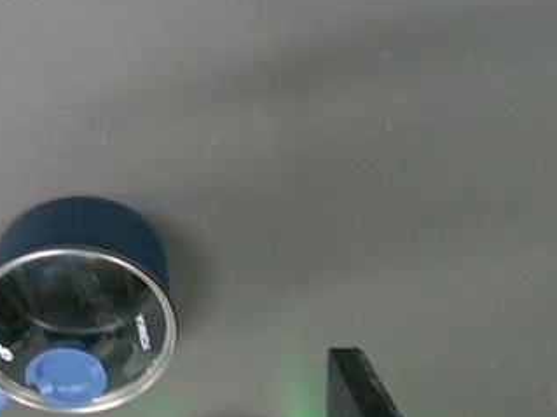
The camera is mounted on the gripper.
<question>Is it the case that the point at [404, 192] is closer to the camera than the point at [27, 82]? Answer yes or no.</question>
<answer>no</answer>
<question>nearer the camera? the point at [248, 353] or the point at [84, 173]</question>
<answer>the point at [84, 173]</answer>
<question>distance from camera to the point at [454, 119]? (Unit: cm) No need to be exact.</question>
<answer>60cm</answer>
<question>Which is the more faraway one, the point at [184, 89] or the point at [482, 199]?</question>
<answer>the point at [482, 199]</answer>
<question>What's the as-the-crow-flies distance from the point at [404, 192] to the point at [248, 353]? (Unit: cm) No need to be exact.</question>
<answer>23cm</answer>
